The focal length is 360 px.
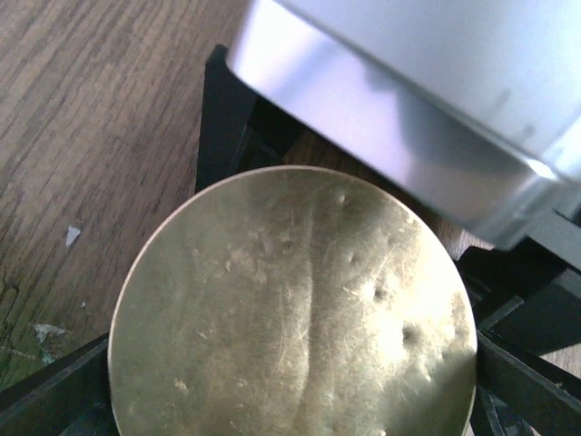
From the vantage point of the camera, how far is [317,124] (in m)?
0.039

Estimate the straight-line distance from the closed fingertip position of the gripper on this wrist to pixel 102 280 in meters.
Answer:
0.088

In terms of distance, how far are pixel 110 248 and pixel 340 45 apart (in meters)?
0.136

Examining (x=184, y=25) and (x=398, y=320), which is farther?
(x=184, y=25)

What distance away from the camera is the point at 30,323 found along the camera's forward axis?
0.132 m

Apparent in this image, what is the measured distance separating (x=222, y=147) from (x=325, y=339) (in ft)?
0.198

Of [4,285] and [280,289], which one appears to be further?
[4,285]

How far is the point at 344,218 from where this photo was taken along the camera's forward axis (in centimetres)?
8.6

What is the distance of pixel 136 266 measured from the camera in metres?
0.077

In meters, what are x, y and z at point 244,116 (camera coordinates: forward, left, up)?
(0.097, 0.014, 0.028)

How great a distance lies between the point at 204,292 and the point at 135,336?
0.054ft

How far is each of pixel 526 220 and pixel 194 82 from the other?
160mm

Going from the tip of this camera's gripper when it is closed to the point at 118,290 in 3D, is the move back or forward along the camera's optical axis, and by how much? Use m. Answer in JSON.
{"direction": "forward", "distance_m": 0.043}

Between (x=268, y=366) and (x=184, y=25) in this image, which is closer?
(x=268, y=366)

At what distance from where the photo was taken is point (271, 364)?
0.077m

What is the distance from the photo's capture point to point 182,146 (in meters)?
0.156

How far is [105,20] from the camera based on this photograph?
16.7 centimetres

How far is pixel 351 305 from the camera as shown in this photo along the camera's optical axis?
8.2cm

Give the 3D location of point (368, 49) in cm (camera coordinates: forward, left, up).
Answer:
(3.4, -0.7, 1.7)

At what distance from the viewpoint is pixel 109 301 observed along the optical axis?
137mm

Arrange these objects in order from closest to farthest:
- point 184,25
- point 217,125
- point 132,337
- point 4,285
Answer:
point 132,337 < point 217,125 < point 4,285 < point 184,25

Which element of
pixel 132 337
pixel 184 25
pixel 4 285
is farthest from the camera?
pixel 184 25

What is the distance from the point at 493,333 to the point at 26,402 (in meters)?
0.100

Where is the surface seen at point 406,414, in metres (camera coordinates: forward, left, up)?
(0.078, -0.025, -0.043)

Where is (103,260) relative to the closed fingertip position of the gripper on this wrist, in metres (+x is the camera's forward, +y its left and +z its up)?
(0.045, 0.077, 0.019)

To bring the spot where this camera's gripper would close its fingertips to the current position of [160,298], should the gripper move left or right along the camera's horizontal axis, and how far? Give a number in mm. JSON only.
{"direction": "left", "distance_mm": 30}

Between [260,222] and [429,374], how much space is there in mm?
52
